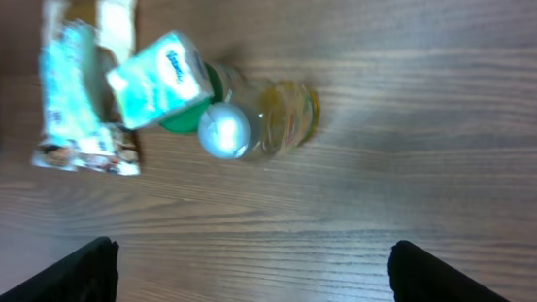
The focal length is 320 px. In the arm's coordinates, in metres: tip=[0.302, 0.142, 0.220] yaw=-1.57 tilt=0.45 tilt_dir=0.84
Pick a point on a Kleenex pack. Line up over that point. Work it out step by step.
Kleenex pack: pixel (159, 83)
Going straight down, the gripper lands at: (341, 146)
Gap right in the picture ≈ -0.125 m
Gap up in the picture ≈ 0.058 m
Picture right, in the arm's axes = (cos(yaw), sin(yaw)) = (cos(-1.57), sin(-1.57)) = (0.001, -1.000)
Picture up, in the arm's axes = (-sin(yaw), cos(yaw)) = (1.000, 0.001)
Move = gap right * picture right + gap up * picture up = -0.125 * (0.001, -1.000) + 0.058 * (1.000, 0.001) = (0.058, 0.125) m
Target = tip + move = (0.302, 0.142) + (0.058, 0.125) = (0.360, 0.267) m
Distance to move = sqrt(0.058^2 + 0.125^2) = 0.138 m
Lined up before moving (within 0.02 m)? 0.138 >= 0.02, so no
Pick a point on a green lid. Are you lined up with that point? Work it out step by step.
Green lid: pixel (181, 123)
Going straight down, the gripper lands at: (341, 146)
Gap right in the picture ≈ -0.124 m
Gap up in the picture ≈ 0.025 m
Picture right, in the arm's axes = (cos(yaw), sin(yaw)) = (cos(-1.57), sin(-1.57)) = (0.001, -1.000)
Picture up, in the arm's axes = (-sin(yaw), cos(yaw)) = (1.000, 0.001)
Move = gap right * picture right + gap up * picture up = -0.124 * (0.001, -1.000) + 0.025 * (1.000, 0.001) = (0.025, 0.124) m
Target = tip + move = (0.302, 0.142) + (0.025, 0.124) = (0.327, 0.266) m
Distance to move = sqrt(0.025^2 + 0.124^2) = 0.126 m
Lined up (within 0.02 m)? 0.126 >= 0.02, so no
